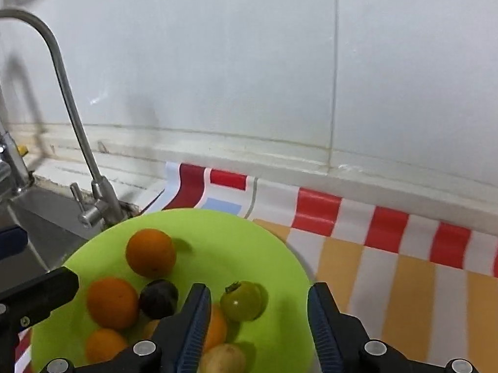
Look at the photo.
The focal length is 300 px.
To get the striped cloth near (x=425, y=290) over to the plate near (x=283, y=362), would it have to go right or left in the image?
Answer:
left
Looking at the frame, which way is the plate near (x=283, y=362) from the tomato near (x=244, y=300), up or down?
Answer:
down
When the tomato near (x=244, y=300) is moved to the striped cloth near (x=425, y=290), does it go right or left in the photo?
Answer:
right
From what you can see on screen, is the striped cloth near (x=425, y=290) up or down from the plate near (x=283, y=362)?
Answer:
up
Is the tomato near (x=244, y=300) wider than 6 cm across? (Y/N)
Answer:
N
